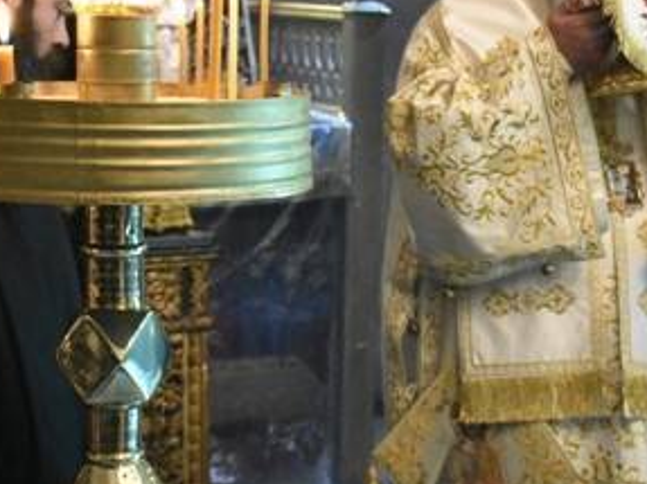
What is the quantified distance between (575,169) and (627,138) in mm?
219

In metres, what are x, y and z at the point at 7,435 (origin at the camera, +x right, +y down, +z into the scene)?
(-0.44, 0.27, 2.92)

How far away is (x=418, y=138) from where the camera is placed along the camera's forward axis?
3528 mm

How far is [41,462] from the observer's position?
9.59 feet

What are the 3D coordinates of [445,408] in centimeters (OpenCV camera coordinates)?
(22, 31, 374)

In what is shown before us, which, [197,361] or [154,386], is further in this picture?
[197,361]

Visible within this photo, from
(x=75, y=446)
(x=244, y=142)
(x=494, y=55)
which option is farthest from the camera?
(x=494, y=55)

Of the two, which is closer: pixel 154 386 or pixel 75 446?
pixel 154 386

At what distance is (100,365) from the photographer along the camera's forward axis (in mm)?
1882

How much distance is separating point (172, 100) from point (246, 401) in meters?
5.54

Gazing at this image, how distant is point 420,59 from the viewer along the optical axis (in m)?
3.74

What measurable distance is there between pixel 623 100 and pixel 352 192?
3536 millimetres

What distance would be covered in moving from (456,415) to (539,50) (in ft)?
2.24

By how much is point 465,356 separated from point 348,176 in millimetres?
3604

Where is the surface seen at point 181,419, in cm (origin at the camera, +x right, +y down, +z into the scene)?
(-29, 37, 427)

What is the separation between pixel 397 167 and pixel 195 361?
0.90m

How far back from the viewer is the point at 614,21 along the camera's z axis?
341 cm

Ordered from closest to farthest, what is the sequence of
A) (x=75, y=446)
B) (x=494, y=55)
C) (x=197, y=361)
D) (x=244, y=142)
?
(x=244, y=142)
(x=75, y=446)
(x=494, y=55)
(x=197, y=361)

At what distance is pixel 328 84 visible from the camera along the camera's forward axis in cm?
722

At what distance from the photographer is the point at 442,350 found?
376 cm

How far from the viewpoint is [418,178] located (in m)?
3.53

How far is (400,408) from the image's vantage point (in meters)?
3.82

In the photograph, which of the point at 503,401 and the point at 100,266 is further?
the point at 503,401
